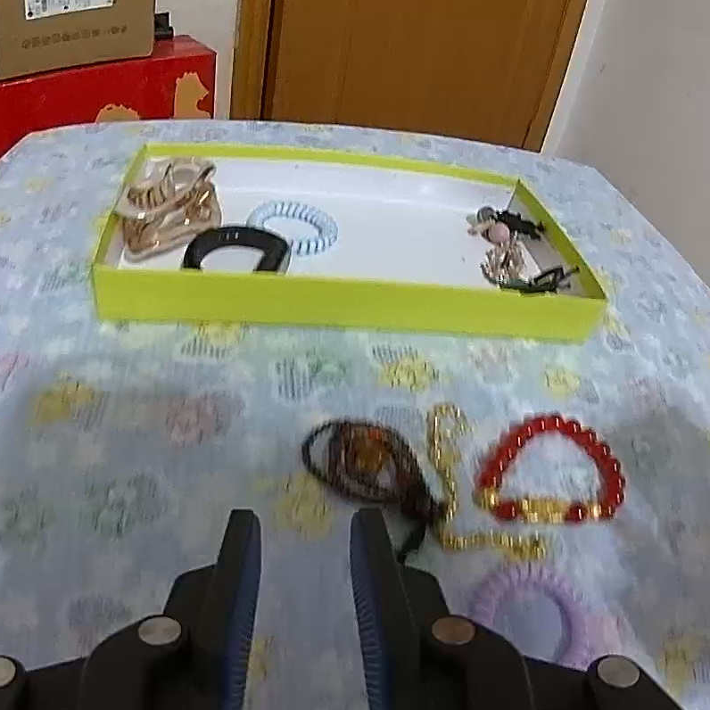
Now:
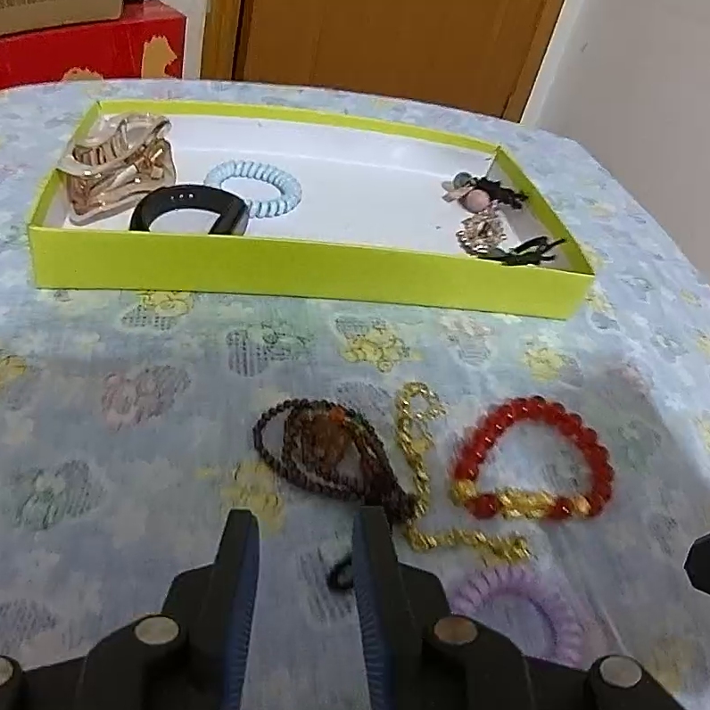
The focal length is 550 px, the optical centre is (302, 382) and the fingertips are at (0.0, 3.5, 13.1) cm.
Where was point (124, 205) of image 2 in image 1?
[176, 245]
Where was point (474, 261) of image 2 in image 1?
[496, 292]
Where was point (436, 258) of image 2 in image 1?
[461, 290]
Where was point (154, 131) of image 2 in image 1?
[202, 176]
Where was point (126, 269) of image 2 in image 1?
[181, 304]
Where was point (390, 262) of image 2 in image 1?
[419, 295]
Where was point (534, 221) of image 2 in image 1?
[552, 251]
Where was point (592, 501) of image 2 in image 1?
[605, 507]
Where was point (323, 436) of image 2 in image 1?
[364, 451]
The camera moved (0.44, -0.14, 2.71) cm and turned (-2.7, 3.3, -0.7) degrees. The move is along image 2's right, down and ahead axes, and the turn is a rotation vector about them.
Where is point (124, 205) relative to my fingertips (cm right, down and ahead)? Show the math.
Match in image 1: (176, 245)
Lens distortion: too large to triangulate
Depth ≈ 26.0 cm
Right of the camera ≈ -9.1 cm
Down from the camera ≈ -9.1 cm
From the fingertips = (right, down, depth) - fingertips = (-9.1, -9.1, 26.0) - (0.0, 3.5, 13.1) = (-9.1, -12.6, 12.9) cm
Would closing now pinch that exact spot? no
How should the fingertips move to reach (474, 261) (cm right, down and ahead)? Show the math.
Match in image 1: (496, 292)
Lens distortion: too large to triangulate
Depth ≈ 24.1 cm
Right of the camera ≈ 8.0 cm
Down from the camera ≈ -5.6 cm
From the fingertips = (right, down, depth) - fingertips = (8.0, -5.6, 24.1) - (0.0, 3.5, 13.1) = (8.0, -9.1, 11.0) cm
Would closing now pinch that exact spot? no
